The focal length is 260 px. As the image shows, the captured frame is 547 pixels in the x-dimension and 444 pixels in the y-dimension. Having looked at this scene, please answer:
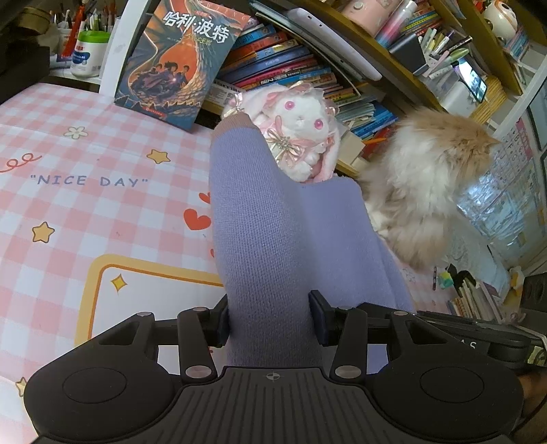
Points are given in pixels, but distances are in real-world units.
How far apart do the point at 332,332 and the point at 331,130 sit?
41.3 cm

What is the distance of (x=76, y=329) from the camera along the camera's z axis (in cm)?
14.3

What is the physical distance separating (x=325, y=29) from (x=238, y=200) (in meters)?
0.391

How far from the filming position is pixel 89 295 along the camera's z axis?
0.166m

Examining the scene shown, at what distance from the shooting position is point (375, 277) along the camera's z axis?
191 millimetres

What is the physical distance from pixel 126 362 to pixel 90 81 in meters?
0.603

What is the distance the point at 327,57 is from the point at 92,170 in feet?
1.536

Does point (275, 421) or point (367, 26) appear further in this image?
point (367, 26)

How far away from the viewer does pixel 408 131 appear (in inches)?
15.20

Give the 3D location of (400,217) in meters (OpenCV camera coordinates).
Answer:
(0.256, -0.037, 0.473)

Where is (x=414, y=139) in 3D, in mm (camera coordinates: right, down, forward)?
(247, -170, 379)

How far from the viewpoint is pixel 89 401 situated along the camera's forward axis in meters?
0.042

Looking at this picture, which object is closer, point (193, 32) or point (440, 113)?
point (193, 32)

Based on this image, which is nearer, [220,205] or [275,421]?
[275,421]

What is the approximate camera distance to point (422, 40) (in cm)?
38.2

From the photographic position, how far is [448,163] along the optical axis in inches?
14.15

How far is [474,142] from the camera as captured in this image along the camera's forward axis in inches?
13.04
